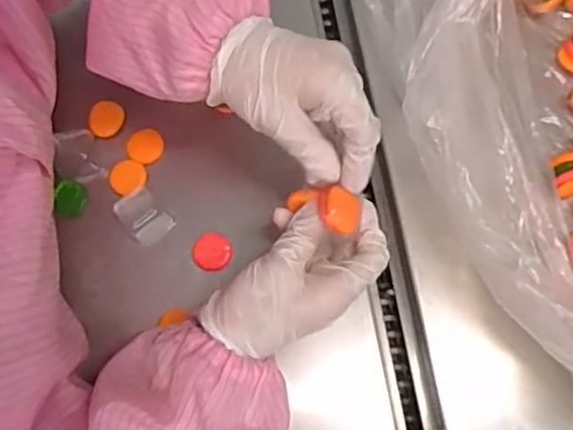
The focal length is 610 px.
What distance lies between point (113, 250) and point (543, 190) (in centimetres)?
32.5

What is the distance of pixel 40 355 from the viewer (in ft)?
0.968

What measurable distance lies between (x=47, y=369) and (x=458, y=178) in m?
0.283

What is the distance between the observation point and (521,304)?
1.303 feet

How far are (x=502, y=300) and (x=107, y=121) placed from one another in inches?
12.53

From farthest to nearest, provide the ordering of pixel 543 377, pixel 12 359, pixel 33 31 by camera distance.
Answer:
pixel 543 377, pixel 33 31, pixel 12 359

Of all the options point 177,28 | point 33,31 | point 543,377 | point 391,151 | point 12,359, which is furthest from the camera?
point 391,151

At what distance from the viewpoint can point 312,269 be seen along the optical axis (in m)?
0.375

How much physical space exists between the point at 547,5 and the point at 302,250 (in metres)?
0.304

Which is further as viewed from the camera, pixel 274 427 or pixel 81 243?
pixel 81 243

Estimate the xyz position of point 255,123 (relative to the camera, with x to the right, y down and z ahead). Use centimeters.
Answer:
(-1.8, -5.2, 34.9)

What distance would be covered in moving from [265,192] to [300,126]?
135mm

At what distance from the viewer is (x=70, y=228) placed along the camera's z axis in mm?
469

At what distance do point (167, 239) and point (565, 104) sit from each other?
32.9 centimetres

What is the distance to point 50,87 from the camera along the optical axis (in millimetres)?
414

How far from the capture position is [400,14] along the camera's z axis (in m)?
0.486

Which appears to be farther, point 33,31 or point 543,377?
point 543,377

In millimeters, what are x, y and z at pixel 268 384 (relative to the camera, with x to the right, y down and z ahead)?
(-11, 104, 380)

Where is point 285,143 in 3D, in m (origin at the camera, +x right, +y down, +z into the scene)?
(-0.001, -0.041, 0.350)

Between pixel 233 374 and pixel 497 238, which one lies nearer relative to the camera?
pixel 233 374

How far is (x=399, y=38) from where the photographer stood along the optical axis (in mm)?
484

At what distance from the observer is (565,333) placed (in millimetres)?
385

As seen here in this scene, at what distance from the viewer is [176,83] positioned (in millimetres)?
354
